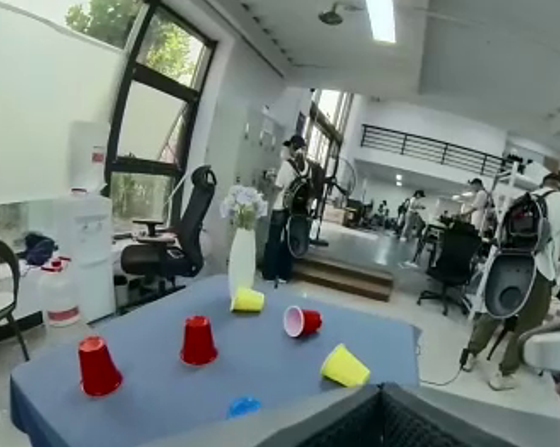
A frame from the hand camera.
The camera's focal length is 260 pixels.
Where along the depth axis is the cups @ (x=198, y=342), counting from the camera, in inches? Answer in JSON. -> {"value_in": 18.9}
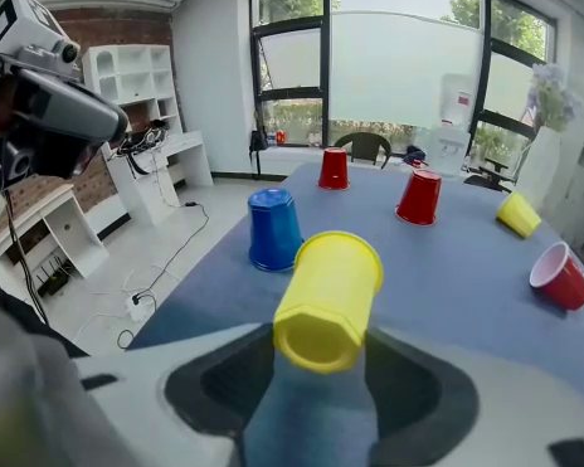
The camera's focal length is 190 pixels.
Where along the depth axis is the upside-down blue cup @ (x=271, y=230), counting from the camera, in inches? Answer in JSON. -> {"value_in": 7.8}
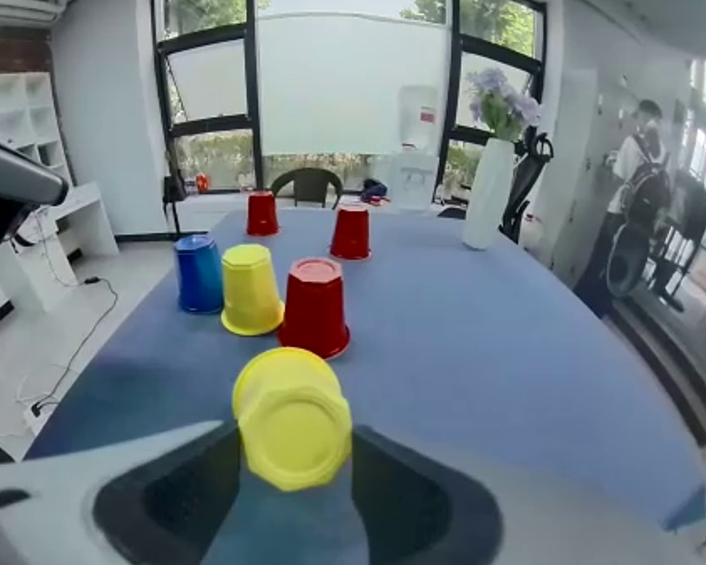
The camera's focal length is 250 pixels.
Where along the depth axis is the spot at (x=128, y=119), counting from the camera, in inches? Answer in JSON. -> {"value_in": 58.7}
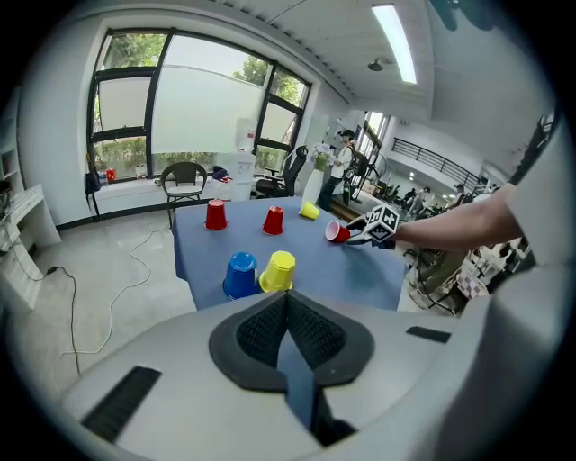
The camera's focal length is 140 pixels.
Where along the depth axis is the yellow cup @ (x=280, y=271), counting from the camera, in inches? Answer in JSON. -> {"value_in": 9.6}
